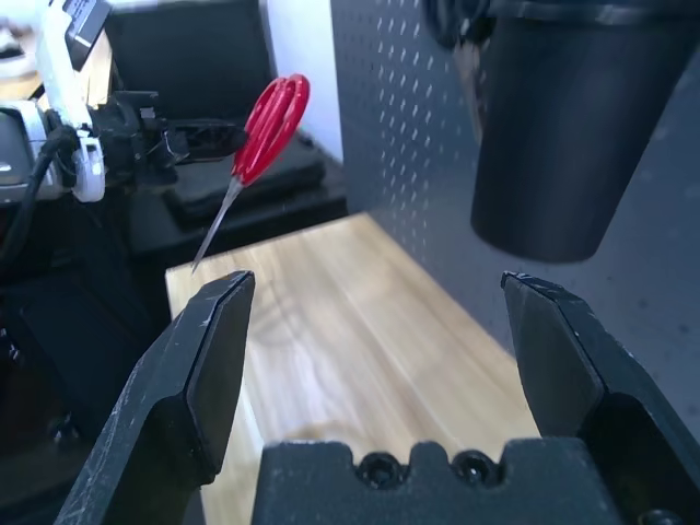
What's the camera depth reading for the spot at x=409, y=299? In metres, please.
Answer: About 0.485 m
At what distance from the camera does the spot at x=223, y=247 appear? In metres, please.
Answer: About 0.867 m
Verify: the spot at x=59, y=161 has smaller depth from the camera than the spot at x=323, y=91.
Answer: Yes
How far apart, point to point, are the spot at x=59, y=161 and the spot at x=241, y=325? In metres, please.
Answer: About 0.209 m
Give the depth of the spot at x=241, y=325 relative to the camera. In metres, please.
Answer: About 0.115 m
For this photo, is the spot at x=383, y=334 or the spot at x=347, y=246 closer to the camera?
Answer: The spot at x=383, y=334
